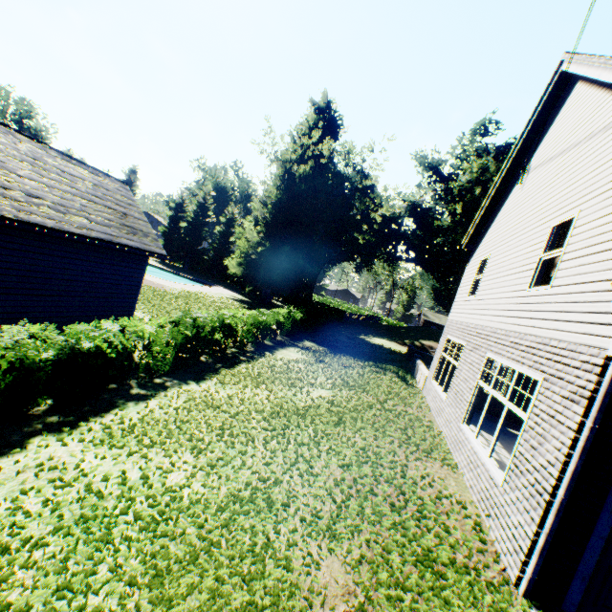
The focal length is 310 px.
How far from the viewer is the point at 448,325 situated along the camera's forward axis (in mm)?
13375

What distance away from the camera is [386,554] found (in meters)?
4.22

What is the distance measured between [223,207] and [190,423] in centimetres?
6663

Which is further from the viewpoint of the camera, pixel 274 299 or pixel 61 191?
pixel 274 299

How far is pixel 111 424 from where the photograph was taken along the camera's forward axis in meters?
6.09

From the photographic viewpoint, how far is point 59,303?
9.15 m

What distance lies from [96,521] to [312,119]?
128 ft

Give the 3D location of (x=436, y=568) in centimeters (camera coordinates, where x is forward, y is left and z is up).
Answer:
(406, -173, -348)

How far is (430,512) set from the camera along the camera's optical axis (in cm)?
513

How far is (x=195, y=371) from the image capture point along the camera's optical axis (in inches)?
398

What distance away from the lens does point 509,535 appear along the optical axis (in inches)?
185

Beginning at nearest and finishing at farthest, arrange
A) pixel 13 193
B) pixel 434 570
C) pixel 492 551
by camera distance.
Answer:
pixel 434 570 → pixel 492 551 → pixel 13 193

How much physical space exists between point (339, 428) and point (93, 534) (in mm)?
5394

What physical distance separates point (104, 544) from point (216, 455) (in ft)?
7.49

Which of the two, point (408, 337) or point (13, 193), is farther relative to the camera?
point (408, 337)

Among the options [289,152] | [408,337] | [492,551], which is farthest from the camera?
[408,337]

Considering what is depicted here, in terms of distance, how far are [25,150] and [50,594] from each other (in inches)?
428

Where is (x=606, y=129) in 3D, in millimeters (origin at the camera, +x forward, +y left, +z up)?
(5891, -5789, 3396)

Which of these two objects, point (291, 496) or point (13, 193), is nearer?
point (291, 496)

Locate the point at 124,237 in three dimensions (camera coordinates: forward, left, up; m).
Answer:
(10.56, 6.25, 2.36)

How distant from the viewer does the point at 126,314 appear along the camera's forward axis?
38.4 feet

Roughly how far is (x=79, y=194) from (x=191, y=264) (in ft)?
136

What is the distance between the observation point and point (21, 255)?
783 cm
